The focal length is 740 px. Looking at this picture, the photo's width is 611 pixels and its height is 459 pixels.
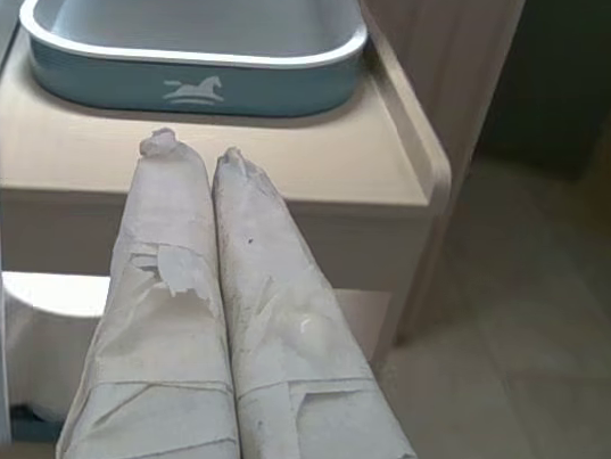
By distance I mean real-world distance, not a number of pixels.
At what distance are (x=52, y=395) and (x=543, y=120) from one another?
5.986ft

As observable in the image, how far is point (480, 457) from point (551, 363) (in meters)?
0.336

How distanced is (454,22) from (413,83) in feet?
0.392

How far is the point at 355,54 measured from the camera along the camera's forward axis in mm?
722

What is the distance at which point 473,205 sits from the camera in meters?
2.174

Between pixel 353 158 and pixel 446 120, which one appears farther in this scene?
pixel 446 120

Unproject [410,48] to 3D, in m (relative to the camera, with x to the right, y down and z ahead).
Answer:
(0.169, -0.306, 1.315)

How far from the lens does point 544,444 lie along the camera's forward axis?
162.2 cm

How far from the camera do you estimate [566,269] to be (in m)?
2.044

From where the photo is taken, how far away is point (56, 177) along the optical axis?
1.940 ft

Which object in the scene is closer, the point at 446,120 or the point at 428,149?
the point at 428,149

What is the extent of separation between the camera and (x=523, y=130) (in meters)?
2.354

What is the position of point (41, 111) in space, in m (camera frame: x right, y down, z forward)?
(-0.247, -0.112, 0.666)

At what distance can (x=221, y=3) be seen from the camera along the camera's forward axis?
2.949 ft

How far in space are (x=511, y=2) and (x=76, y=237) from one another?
0.921m

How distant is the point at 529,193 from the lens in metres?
2.269

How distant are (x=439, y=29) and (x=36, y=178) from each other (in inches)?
34.81

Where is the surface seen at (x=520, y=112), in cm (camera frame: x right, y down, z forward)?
(60.1, -33.9, 231.2)

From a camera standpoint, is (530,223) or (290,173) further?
(530,223)

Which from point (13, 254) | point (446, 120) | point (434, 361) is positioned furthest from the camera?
point (434, 361)

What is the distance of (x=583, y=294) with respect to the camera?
6.522ft

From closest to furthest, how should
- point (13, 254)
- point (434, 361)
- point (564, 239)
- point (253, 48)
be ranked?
point (13, 254)
point (253, 48)
point (434, 361)
point (564, 239)

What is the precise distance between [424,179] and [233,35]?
0.314 meters
